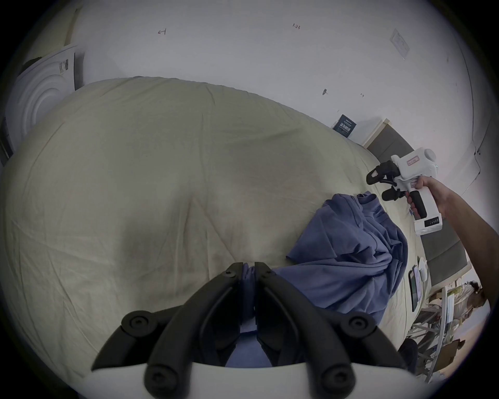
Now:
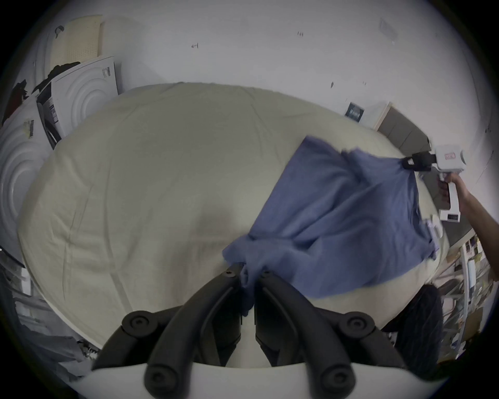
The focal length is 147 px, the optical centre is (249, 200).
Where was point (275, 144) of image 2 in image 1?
[220, 211]
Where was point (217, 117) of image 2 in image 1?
[135, 142]
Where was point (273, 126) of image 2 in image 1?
[228, 157]
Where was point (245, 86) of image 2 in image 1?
[215, 84]
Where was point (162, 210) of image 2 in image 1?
out of view
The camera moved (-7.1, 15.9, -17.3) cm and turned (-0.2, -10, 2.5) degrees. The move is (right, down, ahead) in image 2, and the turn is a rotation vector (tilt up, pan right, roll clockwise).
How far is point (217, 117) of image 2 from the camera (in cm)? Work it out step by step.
Same point in image 1: (135, 142)
Lens distortion: too large to triangulate
Depth ≈ 40.4 cm
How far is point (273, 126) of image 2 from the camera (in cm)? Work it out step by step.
Same point in image 1: (228, 157)
Lens distortion: too large to triangulate
Depth ≈ 43.3 cm
